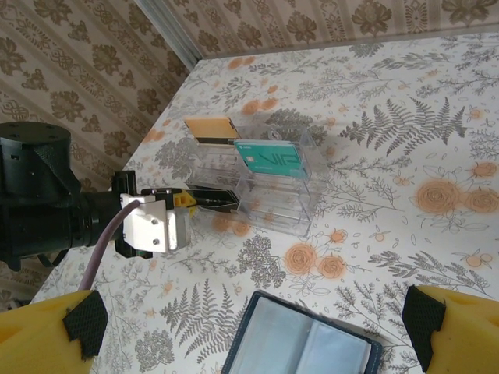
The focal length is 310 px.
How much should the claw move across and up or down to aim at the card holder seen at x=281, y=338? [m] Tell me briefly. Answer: 0.033 meters right and 0.220 meters down, roughly.
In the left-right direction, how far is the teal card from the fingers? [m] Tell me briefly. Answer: Something like 0.032 meters right.
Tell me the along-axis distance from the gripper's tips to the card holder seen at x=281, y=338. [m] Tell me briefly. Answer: Approximately 0.161 meters.
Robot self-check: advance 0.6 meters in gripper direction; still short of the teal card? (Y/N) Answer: N
